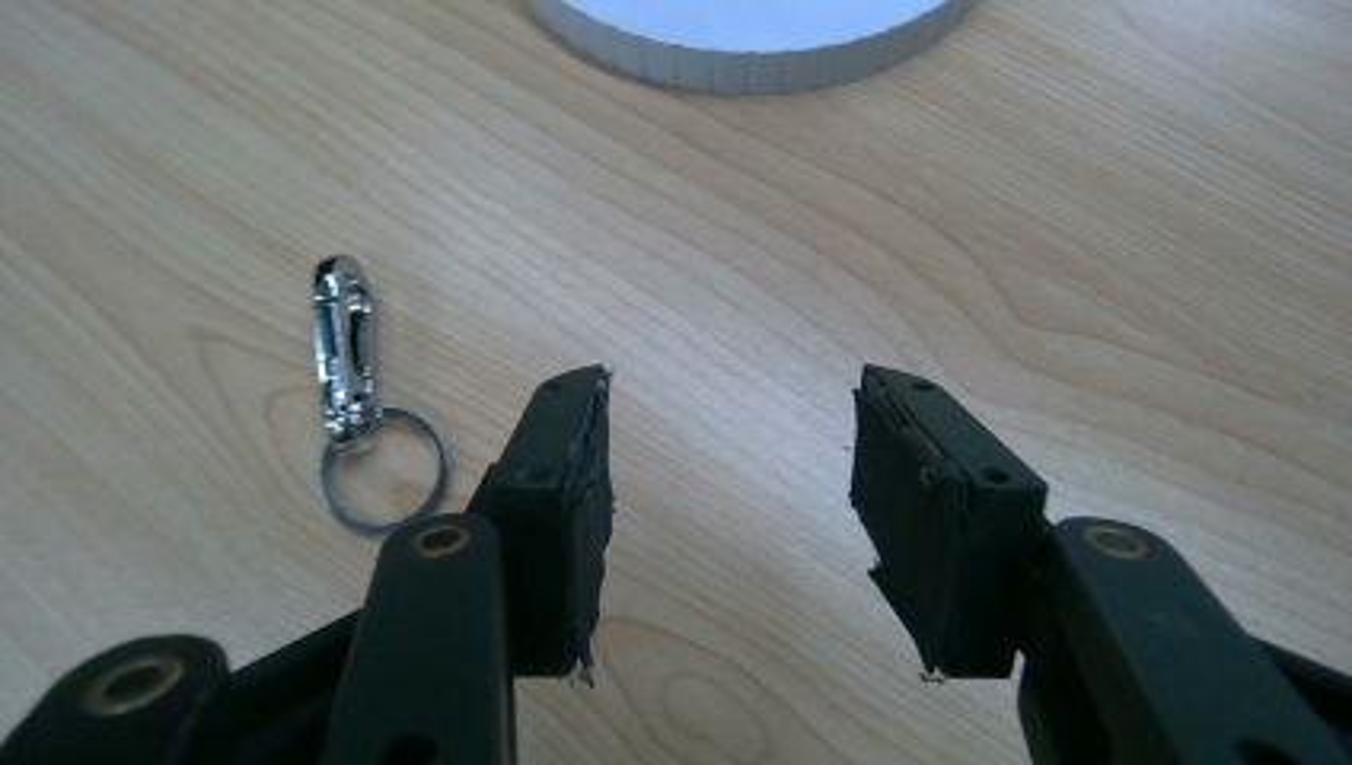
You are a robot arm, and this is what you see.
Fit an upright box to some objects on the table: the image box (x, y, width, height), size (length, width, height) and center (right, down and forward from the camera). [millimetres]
- silver keychain clip: [312, 255, 138, 281], [60, 29, 22], [-75, 4, 161] mm

